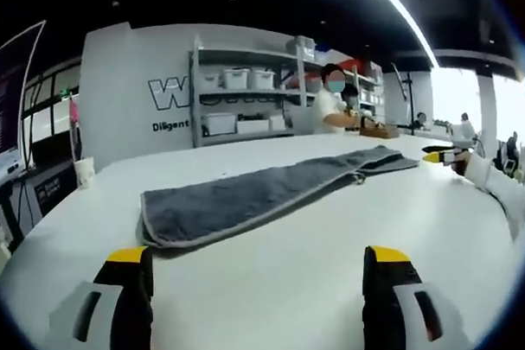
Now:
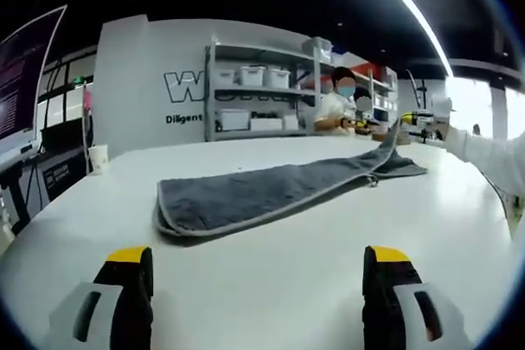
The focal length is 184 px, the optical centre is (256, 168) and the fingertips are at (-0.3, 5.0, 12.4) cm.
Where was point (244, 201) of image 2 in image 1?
[227, 208]
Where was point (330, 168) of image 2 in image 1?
[316, 167]
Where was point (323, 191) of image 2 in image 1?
[308, 192]
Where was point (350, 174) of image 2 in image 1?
[336, 172]
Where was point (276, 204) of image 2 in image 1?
[259, 209]
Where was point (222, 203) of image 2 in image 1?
[205, 212]
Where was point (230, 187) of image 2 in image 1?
[213, 194]
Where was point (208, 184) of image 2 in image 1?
[192, 193]
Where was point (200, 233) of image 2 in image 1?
[181, 244]
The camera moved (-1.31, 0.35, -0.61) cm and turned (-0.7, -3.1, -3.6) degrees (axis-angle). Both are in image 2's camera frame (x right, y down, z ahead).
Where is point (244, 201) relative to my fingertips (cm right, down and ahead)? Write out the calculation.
Same point in image 1: (227, 208)
Lens distortion: small
With the camera's turn undone = (227, 208) rotated by (0.7, 3.1, 3.6) degrees = (235, 204)
Parallax in x = 235 - 244 = -9 px, too small to triangulate
Estimated depth ≈ 24.2 cm
Right of the camera = (x - centre x) × depth / focal length = (244 - 256) × 24.2 / 184 = -1.6 cm
Down from the camera = (y - centre y) × depth / focal length = (201 - 168) × 24.2 / 184 = 4.3 cm
Offset = (right, down, depth) - fingertips = (-1.6, 4.3, 24.2) - (-0.3, 5.0, 12.4) = (-1.3, -0.7, 11.8) cm
Between the fingers? no
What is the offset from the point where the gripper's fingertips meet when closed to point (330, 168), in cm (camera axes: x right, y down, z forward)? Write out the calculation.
Same point in image 1: (316, 167)
Lens distortion: small
With the camera's turn undone = (316, 167) rotated by (0.7, 3.1, 3.6) degrees = (327, 169)
Parallax in x = 327 - 330 = -3 px, too small to triangulate
Estimated depth ≈ 34.2 cm
Right of the camera ≈ 14.7 cm
Down from the camera ≈ -0.1 cm
Offset = (right, down, depth) - fingertips = (14.7, -0.1, 34.2) - (-0.3, 5.0, 12.4) = (15.0, -5.1, 21.8) cm
Between the fingers? no
